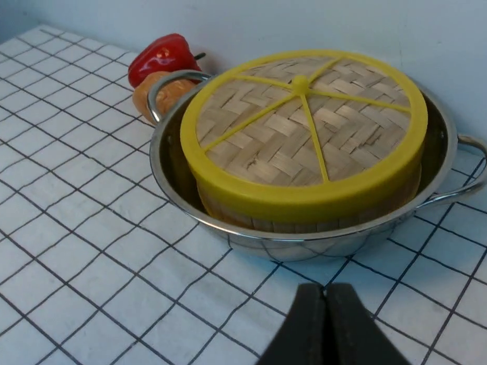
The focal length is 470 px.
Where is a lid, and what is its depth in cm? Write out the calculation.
Position in the image: (304, 124)
Endpoints: (181, 136), (424, 136)
Span in pixels = 424 − 181 = 243 px
Real span ≈ 20.5 cm
Distance = focal length × real span / span in pixels = 470 × 20.5 / 243 = 39.7 cm
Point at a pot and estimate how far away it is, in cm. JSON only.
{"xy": [337, 243], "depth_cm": 36.6}
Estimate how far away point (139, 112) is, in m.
0.596
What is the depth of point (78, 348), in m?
0.370
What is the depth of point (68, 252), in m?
0.436
